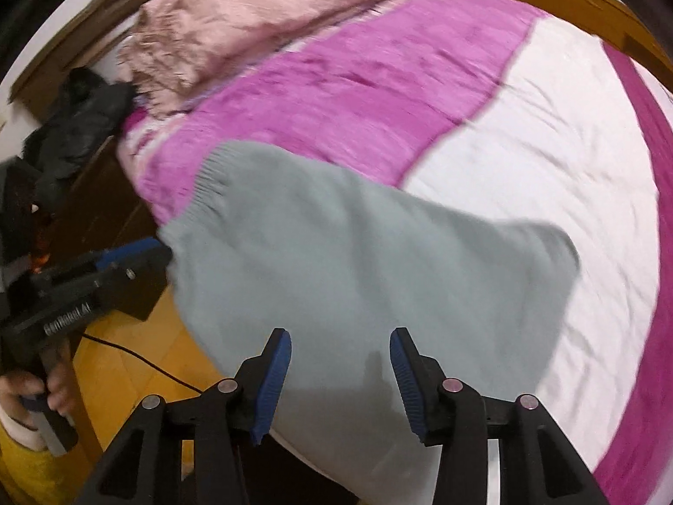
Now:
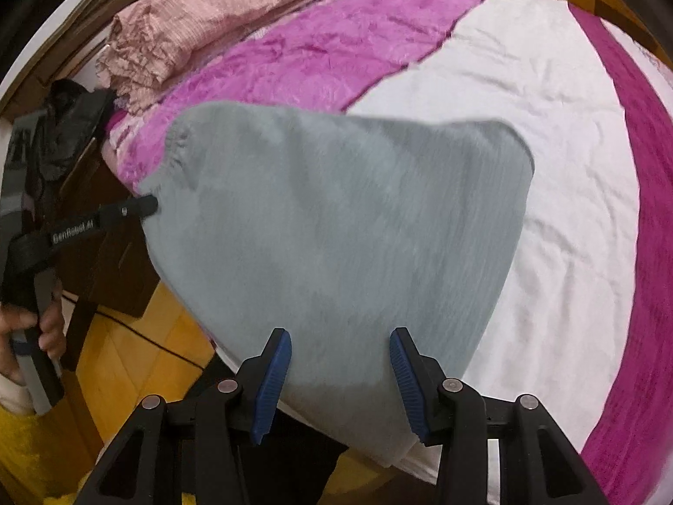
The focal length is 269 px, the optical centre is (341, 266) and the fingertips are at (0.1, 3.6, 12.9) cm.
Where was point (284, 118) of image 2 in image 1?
[344, 189]
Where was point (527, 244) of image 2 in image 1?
[557, 349]
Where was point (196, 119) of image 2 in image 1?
[239, 165]
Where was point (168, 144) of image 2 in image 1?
[201, 183]
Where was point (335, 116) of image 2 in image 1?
[399, 195]
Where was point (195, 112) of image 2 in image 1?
[237, 153]
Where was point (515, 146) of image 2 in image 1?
[568, 257]
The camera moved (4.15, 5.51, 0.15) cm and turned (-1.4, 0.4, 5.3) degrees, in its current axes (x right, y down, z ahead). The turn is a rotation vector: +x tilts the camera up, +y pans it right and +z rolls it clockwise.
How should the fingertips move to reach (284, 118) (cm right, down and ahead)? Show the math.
In image 1: (344, 189)
Lens distortion: too large to triangulate
Depth ~ 17.9 cm
Right of the camera ~ -4.3 cm
Down from the camera ~ -11.2 cm
From the fingertips = (right, down, depth) - fingertips = (-4.3, -11.2, 17.9) - (0.1, 3.6, 12.9) = (-4.4, -14.8, 5.0) cm
Between the fingers? no
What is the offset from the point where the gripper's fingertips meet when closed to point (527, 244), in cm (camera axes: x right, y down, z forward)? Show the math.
In image 1: (557, 349)
Lens distortion: too large to triangulate
Depth ~ 13.6 cm
Right of the camera ~ 11.4 cm
Down from the camera ~ -1.4 cm
From the fingertips = (right, down, depth) - fingertips = (11.4, -1.4, 13.6) - (0.1, 3.6, 12.9) = (11.3, -5.0, 0.7) cm
Between the fingers? no
